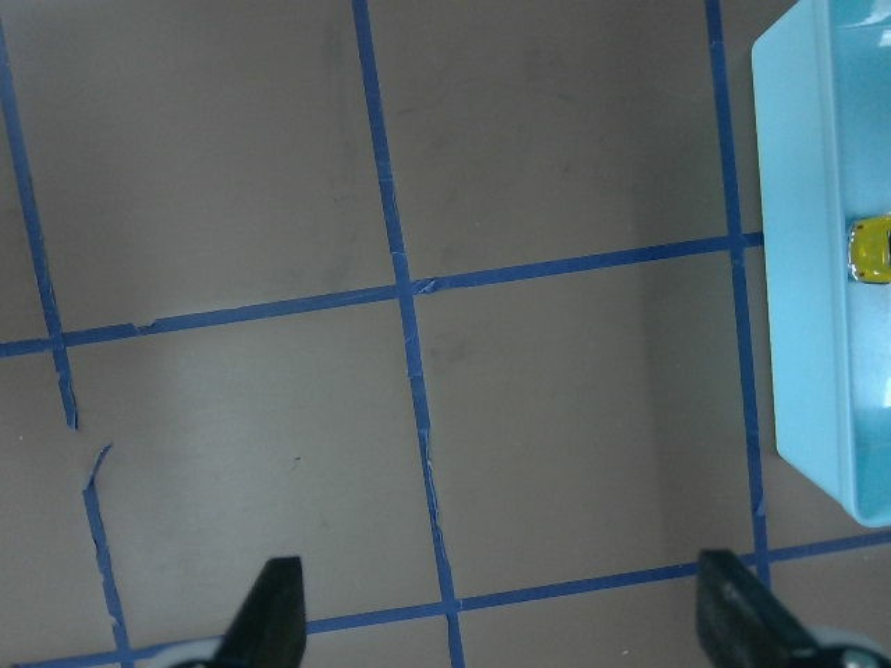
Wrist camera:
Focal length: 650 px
How far do the fingertips need to slide left or right to match up with the yellow beetle car? Use millimeters.
right 273 millimeters
Tell me the distance from the viewpoint to the teal bin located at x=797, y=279. Use millimeters.
~415 millimeters
Still short of the yellow beetle car after the jaws advance 100 millimeters straight ahead? Answer yes or no.
yes
Looking at the image, is the teal bin situated on the gripper's left or right?
right
